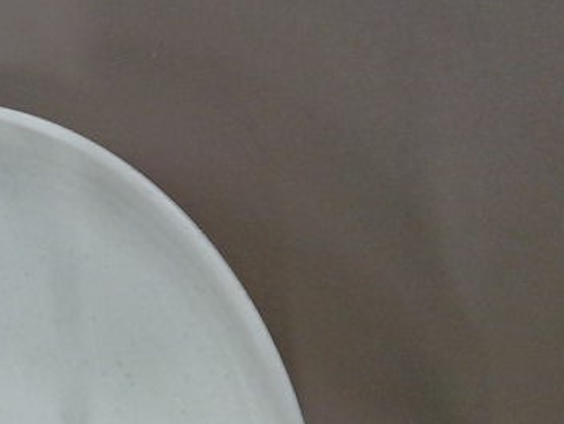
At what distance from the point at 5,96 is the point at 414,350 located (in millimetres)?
127

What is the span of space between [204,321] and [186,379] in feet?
0.055

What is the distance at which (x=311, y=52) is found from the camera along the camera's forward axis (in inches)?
7.01

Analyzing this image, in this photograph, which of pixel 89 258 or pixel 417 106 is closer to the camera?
pixel 417 106

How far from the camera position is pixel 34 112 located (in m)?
0.200

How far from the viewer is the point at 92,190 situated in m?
0.183

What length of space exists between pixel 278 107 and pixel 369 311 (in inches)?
2.08

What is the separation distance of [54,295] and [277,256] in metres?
0.063

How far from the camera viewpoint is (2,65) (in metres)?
0.202

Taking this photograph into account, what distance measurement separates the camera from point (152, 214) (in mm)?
178

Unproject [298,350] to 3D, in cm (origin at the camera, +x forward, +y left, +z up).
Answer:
(18.5, -0.4, -3.3)

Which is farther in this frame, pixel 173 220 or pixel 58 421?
pixel 58 421

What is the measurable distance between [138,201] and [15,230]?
0.044 m

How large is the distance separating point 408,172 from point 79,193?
0.265ft

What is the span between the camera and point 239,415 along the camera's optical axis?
0.183 meters

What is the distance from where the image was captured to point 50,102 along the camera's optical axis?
0.198 metres

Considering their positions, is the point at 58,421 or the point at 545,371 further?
the point at 58,421

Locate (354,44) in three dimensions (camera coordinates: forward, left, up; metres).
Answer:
(0.175, -0.017, 0.039)

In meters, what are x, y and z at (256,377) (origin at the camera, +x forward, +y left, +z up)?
(0.178, 0.006, -0.039)

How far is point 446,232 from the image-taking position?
0.173m

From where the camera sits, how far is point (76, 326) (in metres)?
0.197
